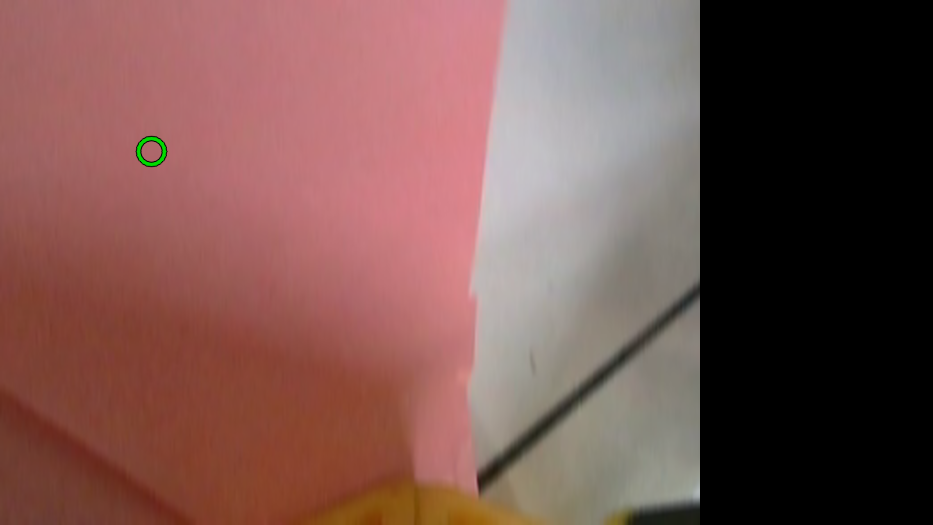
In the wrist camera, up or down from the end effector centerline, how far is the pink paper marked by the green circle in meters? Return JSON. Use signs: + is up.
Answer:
{"up_m": 0.053}
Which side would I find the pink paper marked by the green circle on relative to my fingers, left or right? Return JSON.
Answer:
{"result": "left"}
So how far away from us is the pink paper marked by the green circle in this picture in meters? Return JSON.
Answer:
{"result_m": 0.063}
